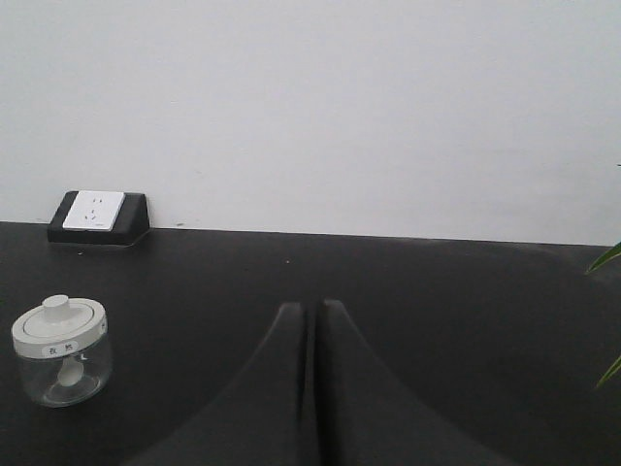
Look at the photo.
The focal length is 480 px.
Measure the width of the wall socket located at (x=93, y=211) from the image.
I'd estimate 90 millimeters.
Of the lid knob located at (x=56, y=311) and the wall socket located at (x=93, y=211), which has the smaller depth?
The lid knob is nearer.
